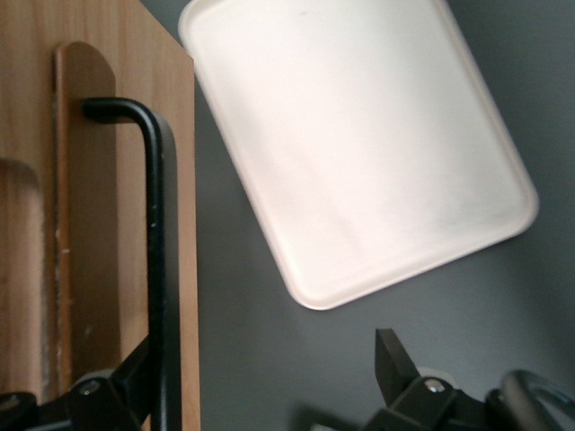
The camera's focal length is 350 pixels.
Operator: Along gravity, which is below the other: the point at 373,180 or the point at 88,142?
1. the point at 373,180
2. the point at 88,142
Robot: 1.
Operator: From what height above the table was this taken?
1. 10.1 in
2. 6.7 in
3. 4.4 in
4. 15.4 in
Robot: 4.
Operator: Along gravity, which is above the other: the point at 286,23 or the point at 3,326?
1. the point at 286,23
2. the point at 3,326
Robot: 2.
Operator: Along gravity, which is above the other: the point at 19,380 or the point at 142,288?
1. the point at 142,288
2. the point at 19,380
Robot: 2.
